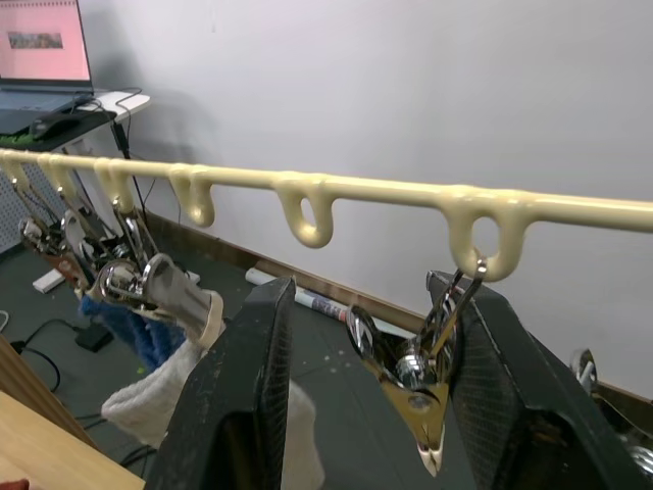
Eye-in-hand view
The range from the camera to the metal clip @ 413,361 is 0.089 m.
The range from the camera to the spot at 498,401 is 0.066 m.
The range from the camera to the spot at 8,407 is 0.329 m.
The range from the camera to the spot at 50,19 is 0.953 m.
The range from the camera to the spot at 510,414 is 0.062 m.
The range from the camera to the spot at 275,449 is 0.070 m.
